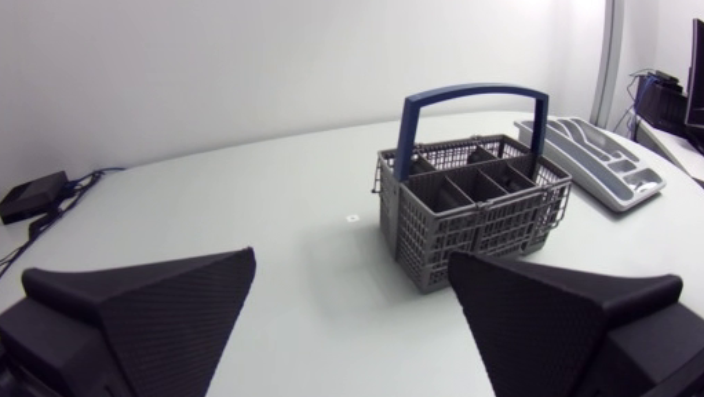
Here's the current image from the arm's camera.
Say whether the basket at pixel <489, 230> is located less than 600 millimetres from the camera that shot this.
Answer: yes
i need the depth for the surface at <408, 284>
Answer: about 14.2 inches
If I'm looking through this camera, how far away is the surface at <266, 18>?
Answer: about 23.9 inches
